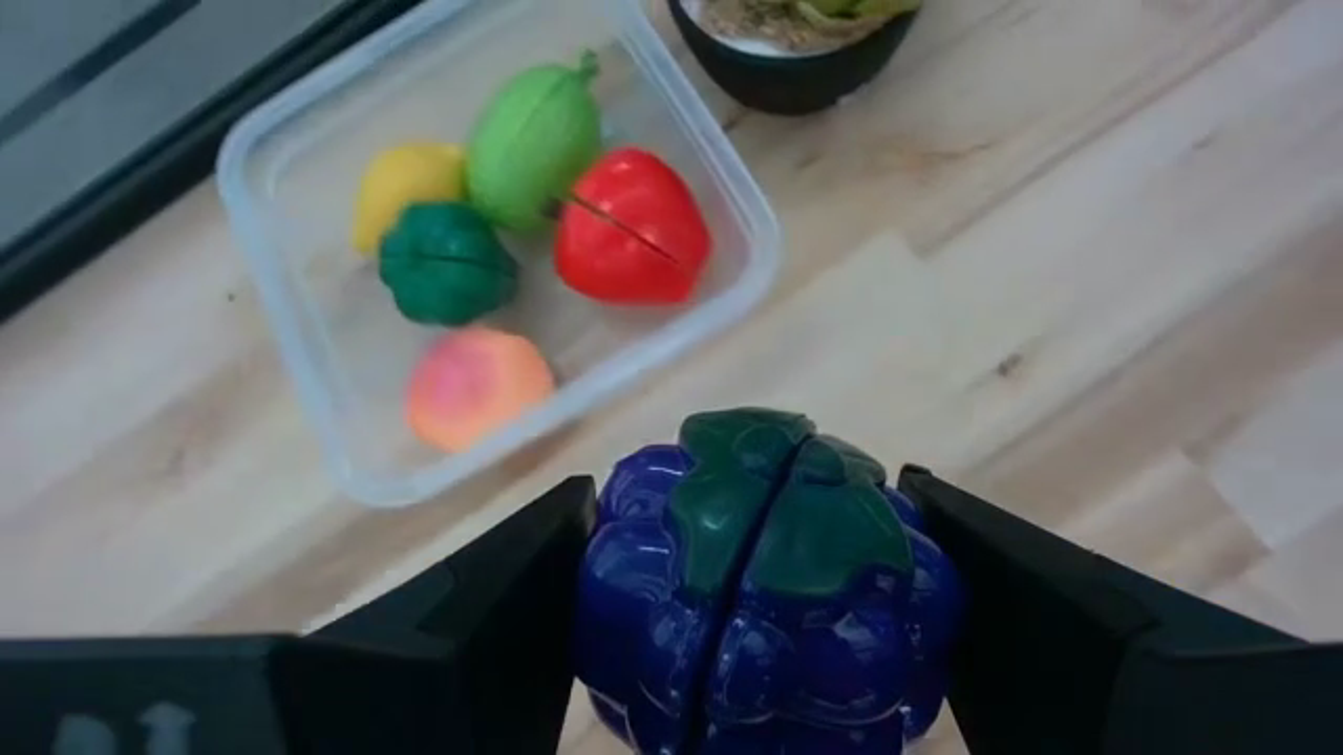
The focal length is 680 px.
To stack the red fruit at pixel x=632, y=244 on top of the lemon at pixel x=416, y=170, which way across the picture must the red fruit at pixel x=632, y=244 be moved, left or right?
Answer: left
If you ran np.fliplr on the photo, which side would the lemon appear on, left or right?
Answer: right
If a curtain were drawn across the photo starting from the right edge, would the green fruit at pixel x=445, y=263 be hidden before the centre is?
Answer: no
